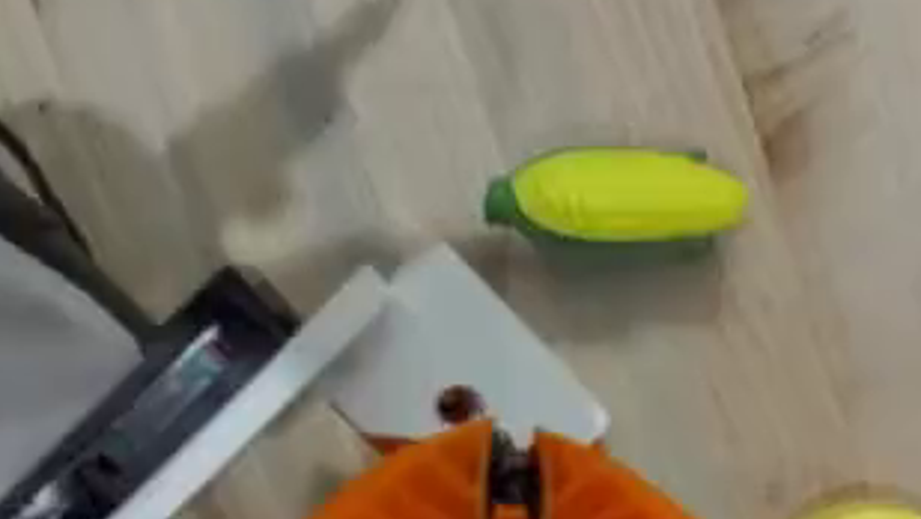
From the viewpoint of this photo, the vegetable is 14.4 inches away.
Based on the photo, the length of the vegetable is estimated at 3.6 inches.
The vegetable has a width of 1.3 inches.
